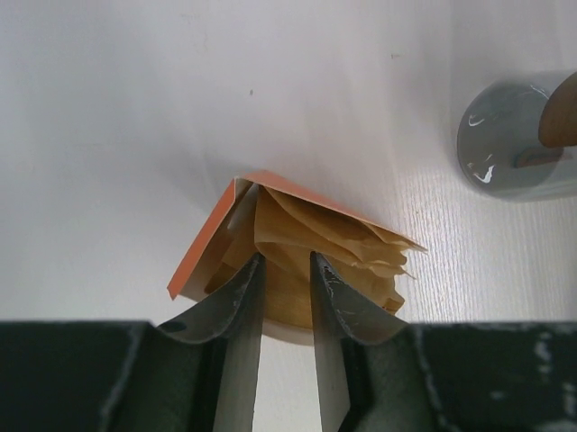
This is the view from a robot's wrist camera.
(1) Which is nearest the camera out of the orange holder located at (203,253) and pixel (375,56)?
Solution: the orange holder located at (203,253)
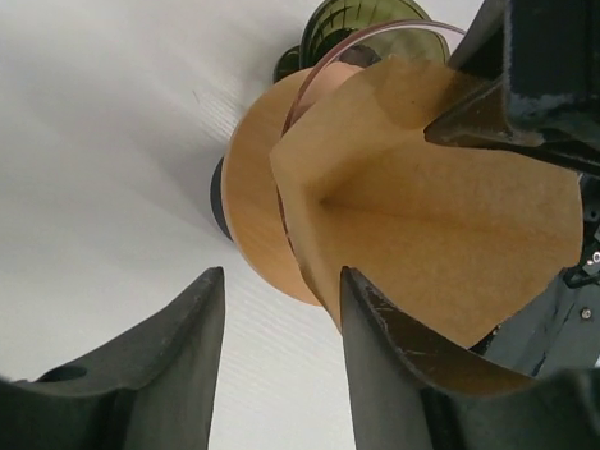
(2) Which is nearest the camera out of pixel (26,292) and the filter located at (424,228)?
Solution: the filter located at (424,228)
